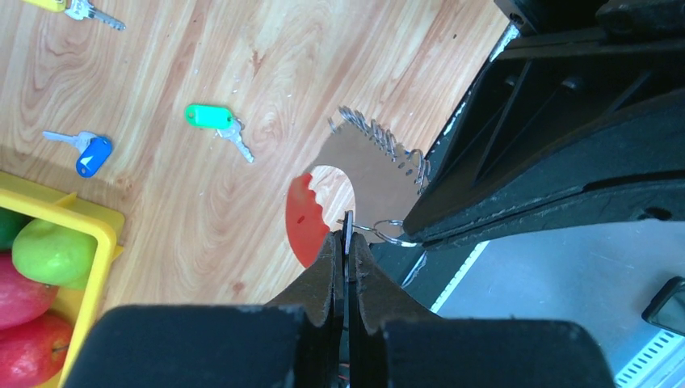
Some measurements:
(1) Estimate the distance from the camera to the spot at [366, 278]. (Unit: centimeters)
Solution: About 9.4 cm.
(2) Estimate the distance from the camera to the spot at [271, 169]. (Unit: centimeters)
Solution: About 38.2 cm.
(3) Estimate the distance from the camera to the spot at [394, 44]. (Unit: centimeters)
Solution: About 34.9 cm.
(4) Estimate the distance from the camera to the spot at [590, 302]. (Unit: centimeters)
Solution: About 48.8 cm.
(5) Estimate the distance from the camera to the spot at [37, 371]. (Unit: centimeters)
Solution: About 36.8 cm.
(6) Estimate the distance from the camera to the spot at [409, 183]. (Unit: centimeters)
Solution: About 17.0 cm.
(7) What's the depth to the spot at [56, 297]? (Unit: centimeters)
Solution: The camera is 40.3 cm from the spot at [56, 297].
(8) Find the real distance, not the image one, between the spot at [37, 371] and the spot at [271, 169]. (Unit: centimeters)
Solution: Best guess: 32.8 cm.
